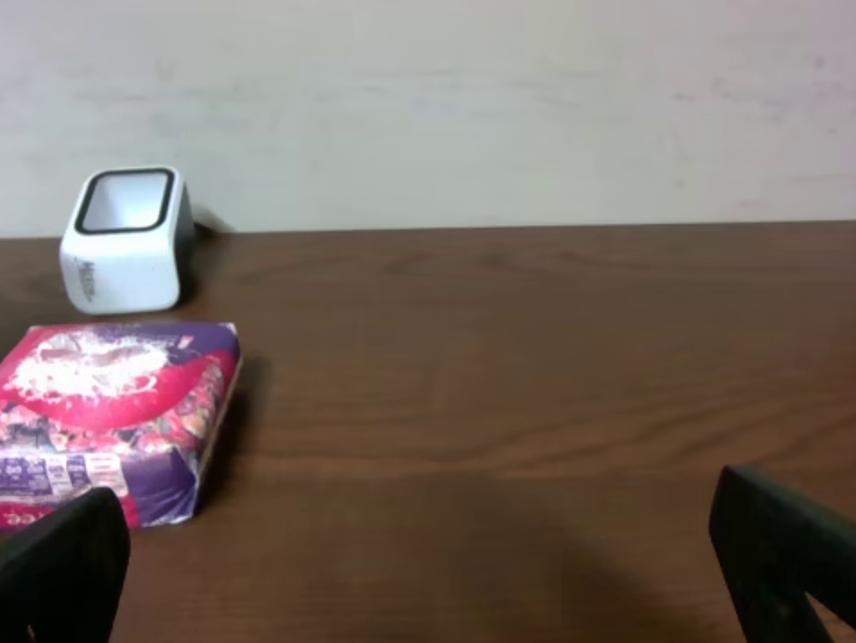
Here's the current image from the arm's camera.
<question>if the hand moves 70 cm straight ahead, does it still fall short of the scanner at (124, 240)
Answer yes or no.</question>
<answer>no</answer>
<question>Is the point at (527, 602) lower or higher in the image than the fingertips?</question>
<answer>In the image, the point at (527, 602) appears lower than the fingertips.</answer>
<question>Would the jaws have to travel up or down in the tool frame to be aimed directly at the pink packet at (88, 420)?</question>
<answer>You'd move down.</answer>
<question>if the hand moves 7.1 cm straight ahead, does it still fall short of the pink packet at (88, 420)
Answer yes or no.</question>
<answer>yes</answer>
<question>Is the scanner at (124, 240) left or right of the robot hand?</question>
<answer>Left, as far as I can tell.</answer>
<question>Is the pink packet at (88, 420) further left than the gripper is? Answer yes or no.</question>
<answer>yes</answer>
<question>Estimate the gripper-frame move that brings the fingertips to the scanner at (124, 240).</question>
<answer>Move the gripper 22.0 cm to the left, 6.1 cm down and 36.0 cm forward.</answer>
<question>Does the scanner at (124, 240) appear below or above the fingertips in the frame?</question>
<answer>In the frame, the scanner at (124, 240) is above the fingertips.</answer>
